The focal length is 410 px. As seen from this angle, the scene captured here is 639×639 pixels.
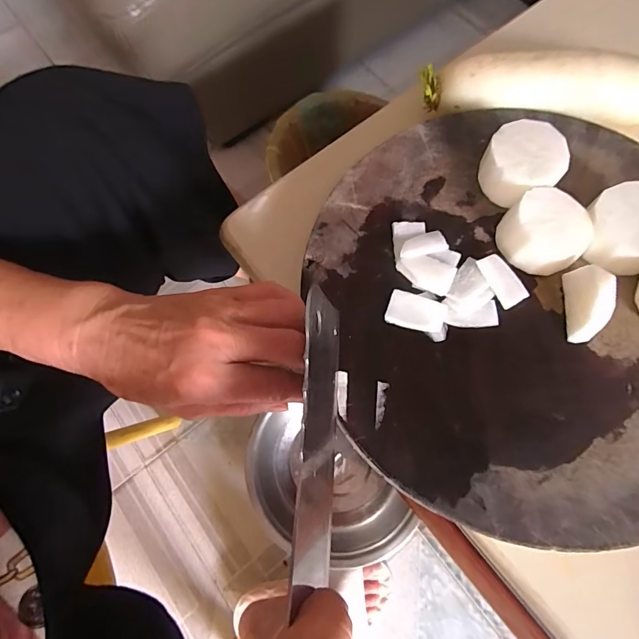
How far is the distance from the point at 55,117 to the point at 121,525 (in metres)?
0.672

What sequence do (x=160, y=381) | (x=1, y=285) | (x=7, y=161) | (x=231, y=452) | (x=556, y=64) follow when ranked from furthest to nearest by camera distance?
(x=231, y=452)
(x=556, y=64)
(x=7, y=161)
(x=1, y=285)
(x=160, y=381)

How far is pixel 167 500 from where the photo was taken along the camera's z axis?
0.717m

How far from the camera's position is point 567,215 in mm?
256

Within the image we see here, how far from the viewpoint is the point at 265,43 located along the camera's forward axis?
77.9 cm

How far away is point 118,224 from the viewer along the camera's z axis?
12.25 inches

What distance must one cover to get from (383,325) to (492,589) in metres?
0.469

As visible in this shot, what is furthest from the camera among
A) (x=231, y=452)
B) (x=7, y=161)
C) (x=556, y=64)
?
(x=231, y=452)

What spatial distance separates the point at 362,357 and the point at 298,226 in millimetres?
139

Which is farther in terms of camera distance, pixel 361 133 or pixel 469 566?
pixel 469 566

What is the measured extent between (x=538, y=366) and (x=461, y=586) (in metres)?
0.565

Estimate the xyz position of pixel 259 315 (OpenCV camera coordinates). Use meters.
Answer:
(-0.033, -0.002, 0.225)

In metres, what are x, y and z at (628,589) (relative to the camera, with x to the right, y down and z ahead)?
(0.191, 0.166, 0.254)

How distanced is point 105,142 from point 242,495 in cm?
58.4

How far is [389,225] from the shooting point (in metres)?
0.292

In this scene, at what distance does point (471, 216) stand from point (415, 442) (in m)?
0.166

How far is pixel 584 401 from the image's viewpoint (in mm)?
249

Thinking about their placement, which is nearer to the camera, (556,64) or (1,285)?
(1,285)

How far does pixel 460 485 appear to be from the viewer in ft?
0.778

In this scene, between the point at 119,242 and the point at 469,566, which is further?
the point at 469,566

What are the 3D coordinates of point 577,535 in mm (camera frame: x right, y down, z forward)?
(142, 118, 226)

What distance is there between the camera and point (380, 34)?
95.0 cm

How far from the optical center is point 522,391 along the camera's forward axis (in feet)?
0.828
